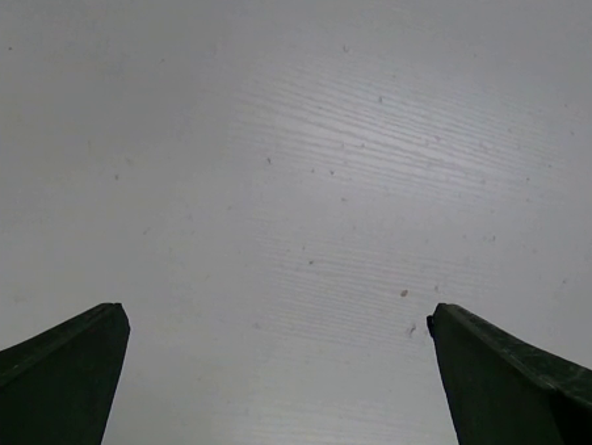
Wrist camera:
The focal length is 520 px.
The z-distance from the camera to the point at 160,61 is 13.2 inches.
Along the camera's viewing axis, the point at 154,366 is 12.9 inches out.
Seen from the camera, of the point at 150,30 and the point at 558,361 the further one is the point at 150,30.
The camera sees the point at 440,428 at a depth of 14.2 inches.
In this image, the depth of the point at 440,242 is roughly 14.3 inches.
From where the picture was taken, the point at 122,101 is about 13.0 inches away.
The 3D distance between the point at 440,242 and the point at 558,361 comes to 10.7 inches.
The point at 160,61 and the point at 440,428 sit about 12.5 inches from each other.
